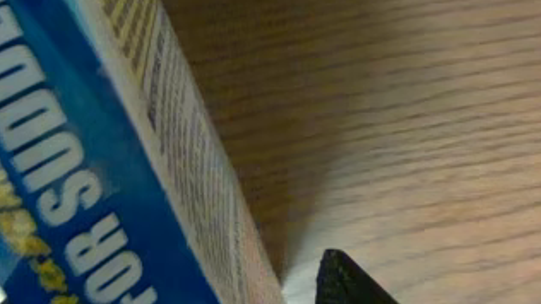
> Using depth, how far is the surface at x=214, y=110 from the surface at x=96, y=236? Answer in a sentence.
I'd say 108 millimeters.
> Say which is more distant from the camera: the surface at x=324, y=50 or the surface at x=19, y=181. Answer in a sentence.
The surface at x=324, y=50 is more distant.
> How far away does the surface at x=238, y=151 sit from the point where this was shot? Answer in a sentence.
The surface at x=238, y=151 sits about 167 millimeters away.
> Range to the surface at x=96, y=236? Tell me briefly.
55 millimeters or so.
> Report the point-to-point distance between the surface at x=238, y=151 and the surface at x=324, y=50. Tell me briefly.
roughly 39 millimeters
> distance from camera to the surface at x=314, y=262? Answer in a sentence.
The surface at x=314, y=262 sits about 189 millimeters away.
